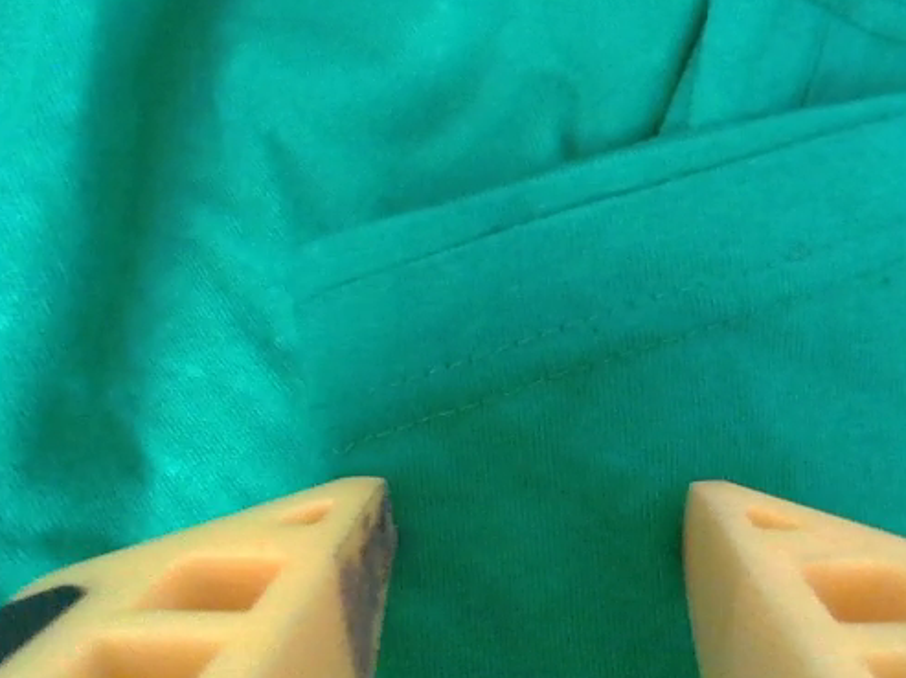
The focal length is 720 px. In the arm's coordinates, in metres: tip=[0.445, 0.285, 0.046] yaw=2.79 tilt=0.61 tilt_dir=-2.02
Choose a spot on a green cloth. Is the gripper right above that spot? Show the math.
Green cloth: pixel (329, 45)
Going straight down, the gripper lands at: (533, 499)
Gap right in the picture ≈ -0.033 m
Gap up in the picture ≈ 0.071 m
Picture right, in the arm's axes = (cos(yaw), sin(yaw)) = (cos(2.79), sin(2.79)) = (-0.939, 0.344)
Picture up, in the arm's axes = (-sin(yaw), cos(yaw)) = (-0.344, -0.939)
Move = gap right * picture right + gap up * picture up = -0.033 * (-0.939, 0.344) + 0.071 * (-0.344, -0.939) = (0.007, -0.078) m
Goal = tip + move = (0.445, 0.285) + (0.007, -0.078) = (0.452, 0.207) m
Length of the move = sqrt(0.007^2 + (-0.078)^2) = 0.078 m
Lined up (within 0.02 m)? 0.078 >= 0.02, so no
